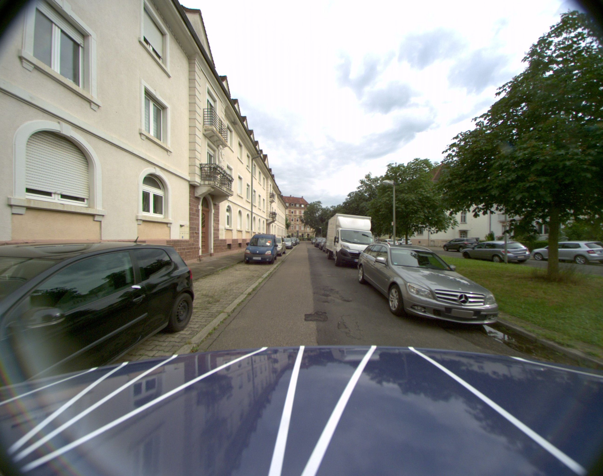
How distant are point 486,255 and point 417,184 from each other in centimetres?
696

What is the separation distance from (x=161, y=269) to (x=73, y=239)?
4012 millimetres

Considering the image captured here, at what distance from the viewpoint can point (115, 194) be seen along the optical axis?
6.38 metres

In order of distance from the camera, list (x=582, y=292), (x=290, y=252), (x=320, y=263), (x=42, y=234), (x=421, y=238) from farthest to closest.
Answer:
(x=421, y=238)
(x=290, y=252)
(x=320, y=263)
(x=582, y=292)
(x=42, y=234)

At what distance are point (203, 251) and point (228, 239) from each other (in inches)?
142

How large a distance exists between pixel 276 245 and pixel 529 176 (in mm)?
12204

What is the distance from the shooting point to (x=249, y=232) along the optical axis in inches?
838

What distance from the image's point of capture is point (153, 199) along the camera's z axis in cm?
865

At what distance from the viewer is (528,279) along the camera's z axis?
319 inches

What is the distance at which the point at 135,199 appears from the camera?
7122 millimetres

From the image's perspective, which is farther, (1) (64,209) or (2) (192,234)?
(2) (192,234)

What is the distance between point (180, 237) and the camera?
9.69 meters

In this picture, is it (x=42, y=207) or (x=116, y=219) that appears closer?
(x=42, y=207)

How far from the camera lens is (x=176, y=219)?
934 centimetres

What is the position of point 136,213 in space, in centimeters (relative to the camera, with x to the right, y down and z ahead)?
(-562, -89, 717)

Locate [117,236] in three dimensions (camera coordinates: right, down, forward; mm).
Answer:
(-5650, -120, 6458)

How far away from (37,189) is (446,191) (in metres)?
10.9

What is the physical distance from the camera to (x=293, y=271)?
34.6ft

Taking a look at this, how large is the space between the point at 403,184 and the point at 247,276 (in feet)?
42.8

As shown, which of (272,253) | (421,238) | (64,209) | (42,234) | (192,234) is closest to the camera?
(42,234)

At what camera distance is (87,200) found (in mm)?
5650

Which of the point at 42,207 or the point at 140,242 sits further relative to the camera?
the point at 140,242

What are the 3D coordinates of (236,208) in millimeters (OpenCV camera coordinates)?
(-5431, -2601, 17349)
